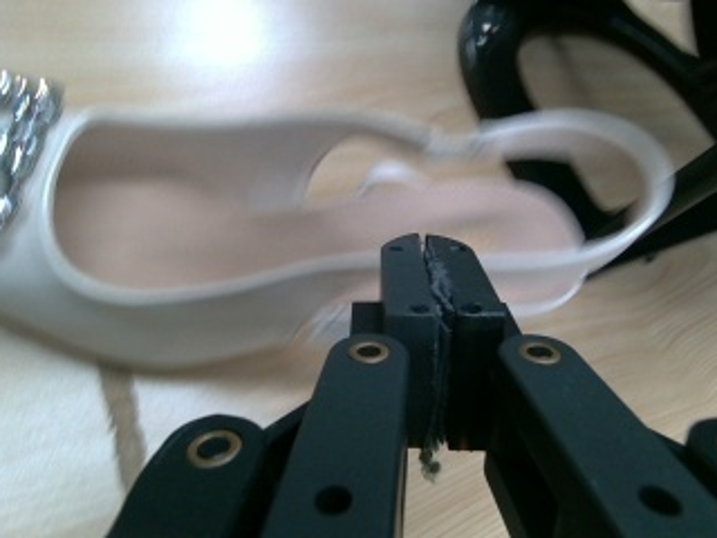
I'm wondering how far the shoe at x=178, y=214 is from the surface at x=343, y=191.
7.5 centimetres
How far does the shoe at x=178, y=214 lie from the point of view of this shot?
19.0 centimetres
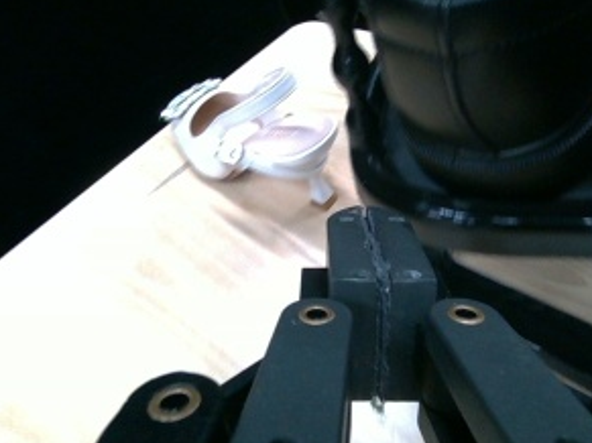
I'm wondering how far the surface at x=285, y=330 is from the surface at x=519, y=86.
9.9 centimetres
How far does the surface at x=277, y=181 lie from the point of view of this shot?
37.0 centimetres
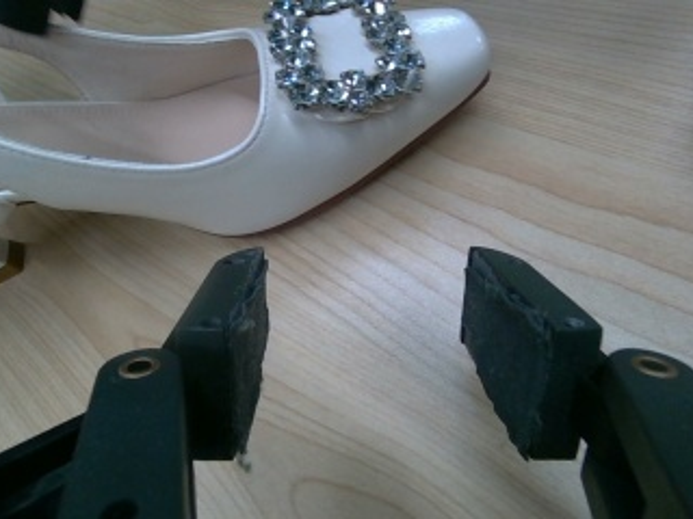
I'm wondering how far the rhinestone buckle at x=297, y=78 is from the surface at x=447, y=135.
6.1 centimetres
How far does the rhinestone buckle at x=297, y=78 lie from the point of view of this shot?
12.7 centimetres
